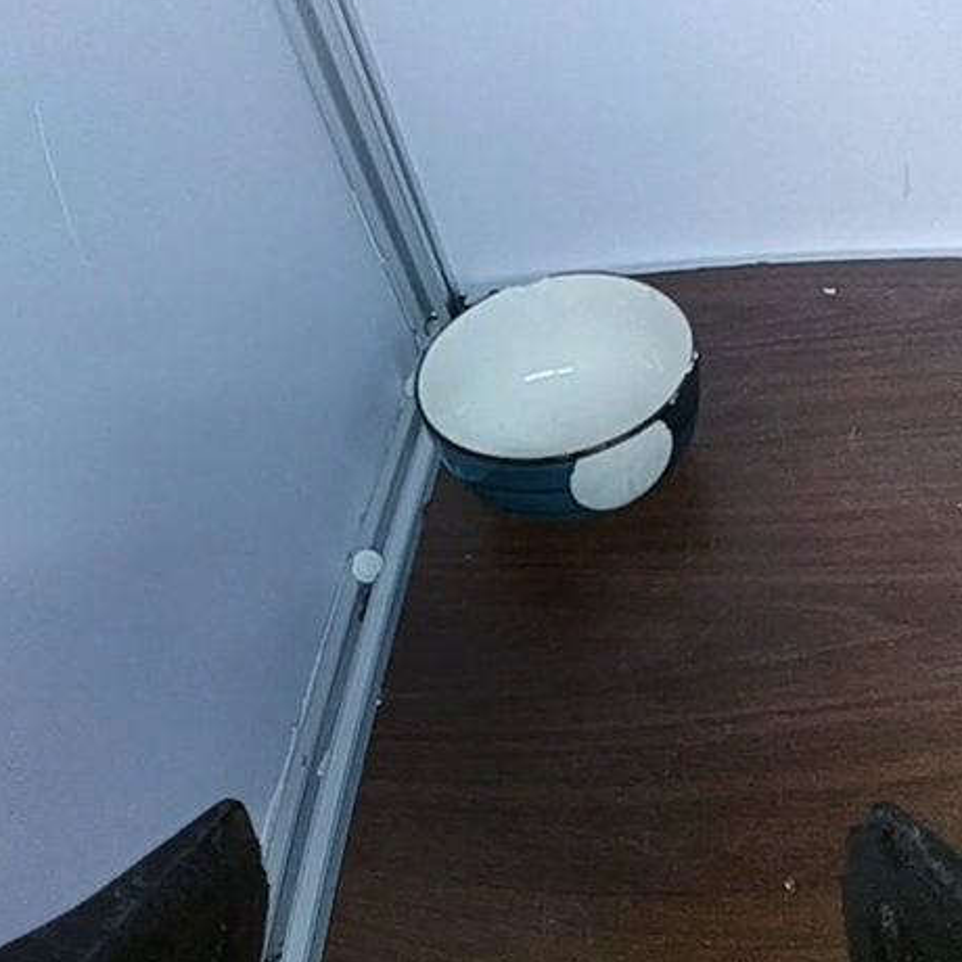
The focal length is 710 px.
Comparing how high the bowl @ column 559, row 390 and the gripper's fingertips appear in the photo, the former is higher.
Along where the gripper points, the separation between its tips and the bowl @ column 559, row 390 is 9.5 in.
